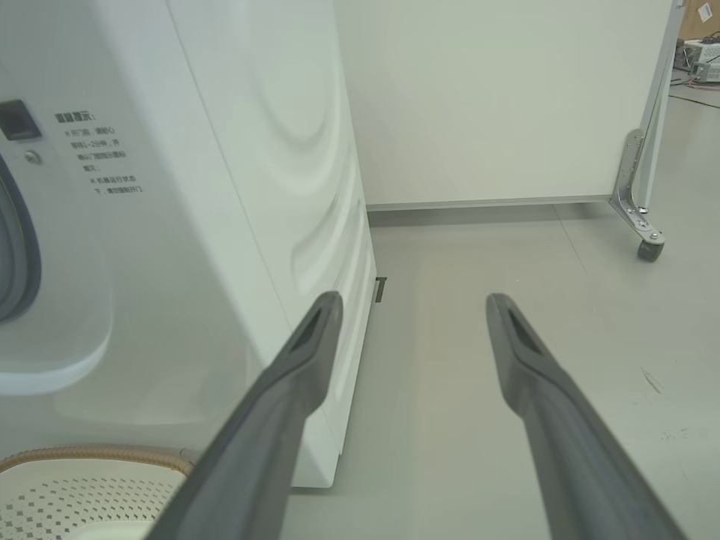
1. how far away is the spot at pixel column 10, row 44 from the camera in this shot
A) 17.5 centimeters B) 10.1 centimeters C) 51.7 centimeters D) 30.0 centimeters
A
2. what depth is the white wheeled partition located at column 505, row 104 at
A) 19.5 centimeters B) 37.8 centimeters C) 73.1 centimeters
C
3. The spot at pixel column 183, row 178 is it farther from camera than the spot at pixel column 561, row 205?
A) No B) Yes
A
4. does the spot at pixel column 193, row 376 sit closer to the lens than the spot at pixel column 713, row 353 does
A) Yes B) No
A
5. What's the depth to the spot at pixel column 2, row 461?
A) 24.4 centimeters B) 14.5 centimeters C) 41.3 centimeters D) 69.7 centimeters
C
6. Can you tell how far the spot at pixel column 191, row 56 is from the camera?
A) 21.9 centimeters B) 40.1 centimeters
A
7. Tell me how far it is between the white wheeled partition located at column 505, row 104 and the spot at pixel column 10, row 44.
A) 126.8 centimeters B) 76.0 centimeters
B
